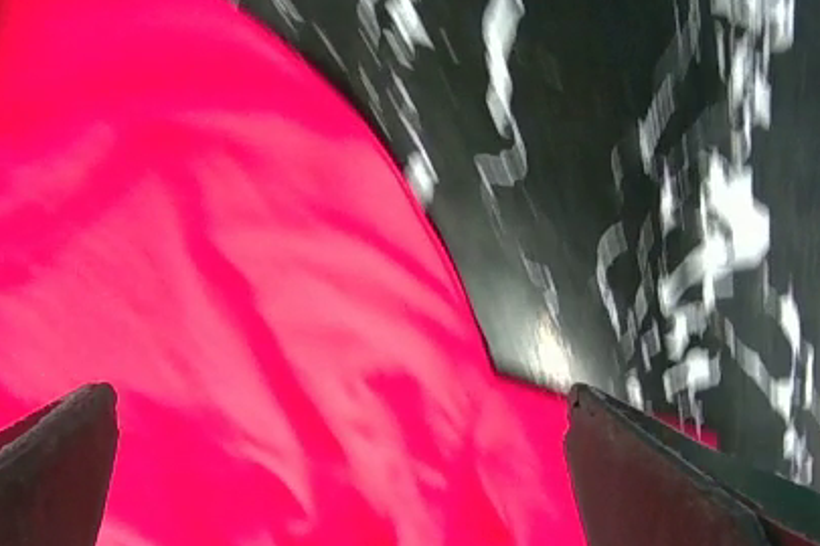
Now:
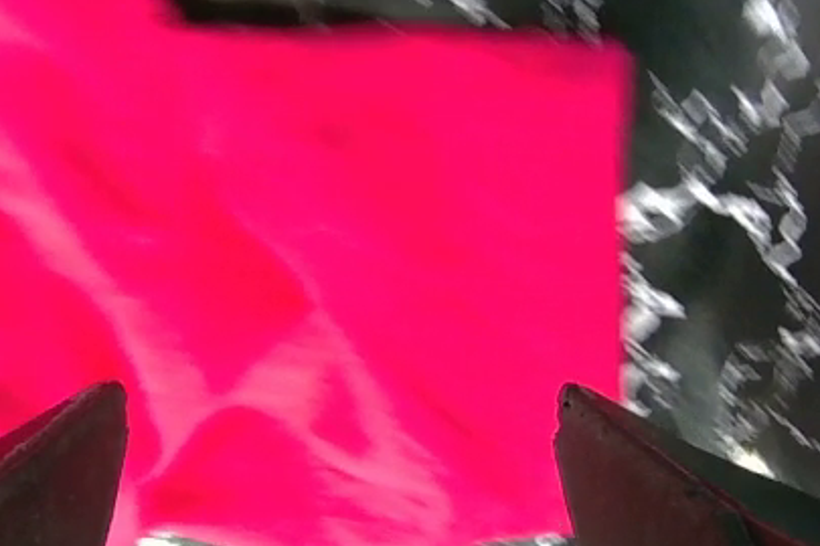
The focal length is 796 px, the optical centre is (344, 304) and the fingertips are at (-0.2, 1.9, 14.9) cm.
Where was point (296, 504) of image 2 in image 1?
out of view
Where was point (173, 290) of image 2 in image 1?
[434, 517]
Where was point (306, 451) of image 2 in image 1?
out of view
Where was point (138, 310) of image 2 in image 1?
[412, 523]
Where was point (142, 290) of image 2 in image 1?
[418, 512]
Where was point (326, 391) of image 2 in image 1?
out of view
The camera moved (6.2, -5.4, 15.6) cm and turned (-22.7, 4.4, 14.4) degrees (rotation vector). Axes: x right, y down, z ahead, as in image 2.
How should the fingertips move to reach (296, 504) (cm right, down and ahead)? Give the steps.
Match in image 1: out of view, so can't triangulate
Depth ≈ 26.8 cm
Right of the camera = (x − centre x) × depth ÷ focal length = (296 − 344) × 26.8 ÷ 796 = -1.6 cm
Down from the camera = (y − centre y) × depth ÷ focal length = (504 − 304) × 26.8 ÷ 796 = 6.7 cm
Offset = (right, down, depth) − fingertips = (-1.6, 6.7, 26.8) − (-0.2, 1.9, 14.9) = (-1.4, 4.8, 11.9) cm
Between the fingers? no
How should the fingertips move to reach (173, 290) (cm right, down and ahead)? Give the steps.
Match in image 1: (434, 517)
Lens distortion: small
With the camera's turn undone = (434, 517) rotated by (22.7, -4.4, -14.4) degrees = (381, 178)
Disparity in x = 381 − 173 = 208 px
Pixels from centre = 381 − 344 = 37 px
Depth = (focal length × move right − pixels from centre × move ahead) ÷ disparity = (796 × 6.2 − 37 × 15.6) ÷ 208 = (4935.2 − 577.2) ÷ 208 = 4358 ÷ 208 = 21.0 cm
Right of the camera = (x − centre x) × depth ÷ focal length = (173 − 344) × 21.0 ÷ 796 = -4.5 cm
Down from the camera = (y − centre y) × depth ÷ focal length = (290 − 304) × 21.0 ÷ 796 = -0.4 cm
Offset = (right, down, depth) − fingertips = (-4.5, -0.4, 21.0) − (-0.2, 1.9, 14.9) = (-4.3, -2.3, 6.1) cm
Between the fingers? no
